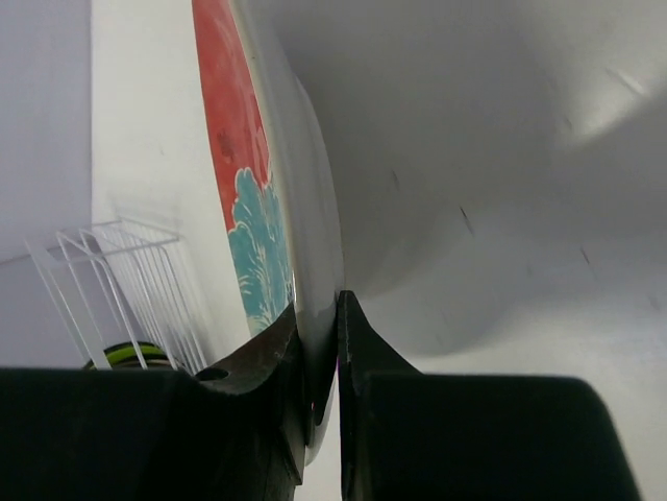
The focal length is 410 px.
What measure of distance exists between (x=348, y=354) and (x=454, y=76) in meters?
0.103

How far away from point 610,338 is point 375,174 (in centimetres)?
10.9

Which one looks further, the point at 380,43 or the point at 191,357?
the point at 191,357

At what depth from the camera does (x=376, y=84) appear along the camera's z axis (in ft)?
0.541

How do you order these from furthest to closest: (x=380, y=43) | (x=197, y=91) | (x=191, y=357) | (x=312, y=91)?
(x=191, y=357) → (x=197, y=91) → (x=312, y=91) → (x=380, y=43)

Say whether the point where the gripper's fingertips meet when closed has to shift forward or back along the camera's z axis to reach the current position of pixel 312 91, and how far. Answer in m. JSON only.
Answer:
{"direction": "forward", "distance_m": 0.046}

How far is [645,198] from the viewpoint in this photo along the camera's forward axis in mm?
111

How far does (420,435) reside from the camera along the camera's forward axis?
31mm

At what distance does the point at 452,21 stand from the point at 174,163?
29.3 cm

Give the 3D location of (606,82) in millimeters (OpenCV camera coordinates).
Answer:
(71, -44, 108)

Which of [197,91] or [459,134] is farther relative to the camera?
[197,91]

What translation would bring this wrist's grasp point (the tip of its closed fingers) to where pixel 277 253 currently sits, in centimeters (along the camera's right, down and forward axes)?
(-3.0, -1.6, 7.6)

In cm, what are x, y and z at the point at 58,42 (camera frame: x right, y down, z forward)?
(-27.1, -19.6, 38.6)

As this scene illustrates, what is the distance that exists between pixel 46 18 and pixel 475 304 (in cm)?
43.4

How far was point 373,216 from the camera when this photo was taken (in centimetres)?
19.6

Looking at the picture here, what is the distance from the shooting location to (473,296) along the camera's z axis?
0.168m

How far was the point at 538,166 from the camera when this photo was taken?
0.426 ft

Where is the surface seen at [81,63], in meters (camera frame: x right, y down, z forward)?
(-0.272, -0.192, 0.422)

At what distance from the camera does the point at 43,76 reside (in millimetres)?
414

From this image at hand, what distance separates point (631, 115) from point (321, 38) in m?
0.125

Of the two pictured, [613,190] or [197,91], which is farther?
[197,91]

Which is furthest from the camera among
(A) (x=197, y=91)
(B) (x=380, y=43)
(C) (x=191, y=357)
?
(C) (x=191, y=357)

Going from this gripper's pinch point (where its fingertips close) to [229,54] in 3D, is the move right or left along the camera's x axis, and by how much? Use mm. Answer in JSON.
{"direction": "left", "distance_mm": 50}

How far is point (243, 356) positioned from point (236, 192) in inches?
7.09

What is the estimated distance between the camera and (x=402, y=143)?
0.546 ft

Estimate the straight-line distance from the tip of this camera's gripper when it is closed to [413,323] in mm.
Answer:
69

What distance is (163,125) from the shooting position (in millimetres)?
350
